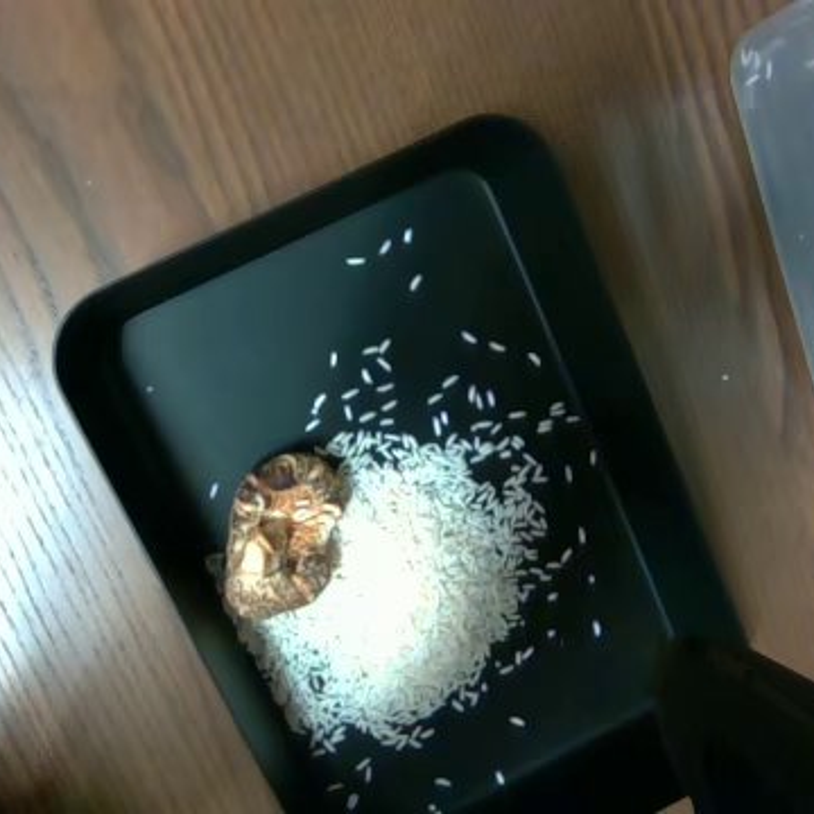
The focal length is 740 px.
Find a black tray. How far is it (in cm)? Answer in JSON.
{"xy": [193, 353], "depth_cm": 28.5}
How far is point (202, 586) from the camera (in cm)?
29.0
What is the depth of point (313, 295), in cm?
28.7
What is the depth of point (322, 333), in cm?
28.9
